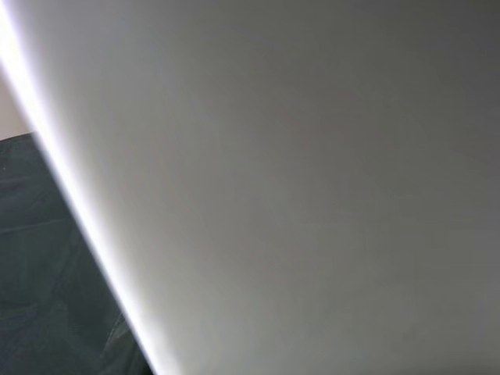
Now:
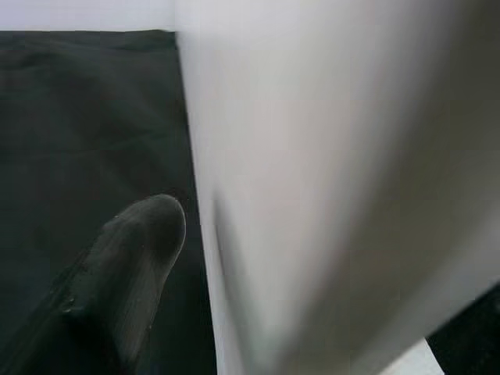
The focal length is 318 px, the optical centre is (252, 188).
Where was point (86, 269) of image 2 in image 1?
on the gripper
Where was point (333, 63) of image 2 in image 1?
out of view
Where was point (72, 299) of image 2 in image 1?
on the gripper
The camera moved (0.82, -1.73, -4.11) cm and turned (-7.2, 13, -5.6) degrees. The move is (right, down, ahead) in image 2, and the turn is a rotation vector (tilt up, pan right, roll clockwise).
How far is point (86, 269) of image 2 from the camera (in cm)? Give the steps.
Match in image 1: it moves with the camera, so can't triangulate
Depth by eye ≈ 5.8 cm
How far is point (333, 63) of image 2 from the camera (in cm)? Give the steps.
Match in image 1: out of view, so can't triangulate
Depth by eye ≈ 6.2 cm
